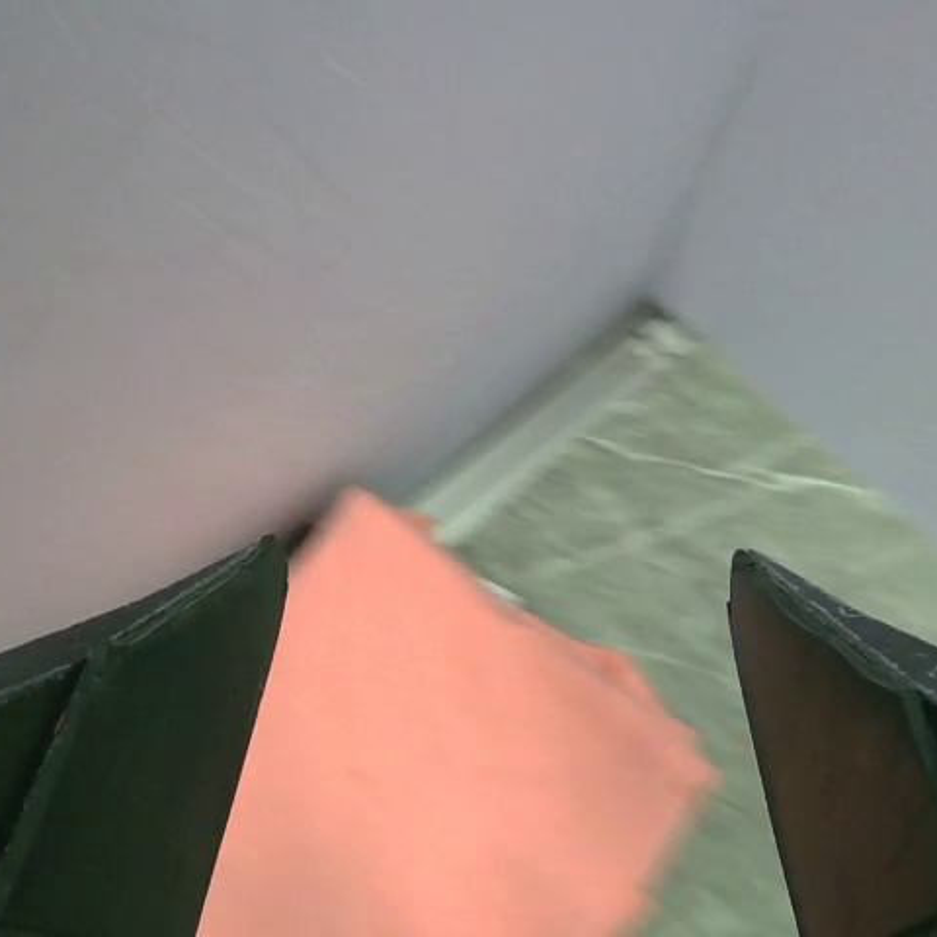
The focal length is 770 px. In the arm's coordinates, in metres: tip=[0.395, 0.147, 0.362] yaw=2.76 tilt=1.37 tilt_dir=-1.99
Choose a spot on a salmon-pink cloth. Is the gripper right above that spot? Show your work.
Salmon-pink cloth: pixel (467, 772)
Going straight down, the gripper lands at: (443, 754)
Error right in the image: about 0.013 m
Error up in the image: about -0.008 m
Image right, in the arm's axes = (cos(yaw), sin(yaw)) = (cos(2.76), sin(2.76)) = (-0.928, 0.372)
Image up, in the arm's axes = (-sin(yaw), cos(yaw)) = (-0.372, -0.928)
Move = error right * image right + error up * image up = 0.013 * (-0.928, 0.372) + (-0.008) * (-0.372, -0.928) = (-0.009, 0.012) m
Goal = tip + move = (0.395, 0.147) + (-0.009, 0.012) = (0.386, 0.159) m
Distance to move = sqrt((-0.009)^2 + 0.012^2) = 0.015 m
Lined up (within 0.02 m)? 0.015 < 0.02, so yes
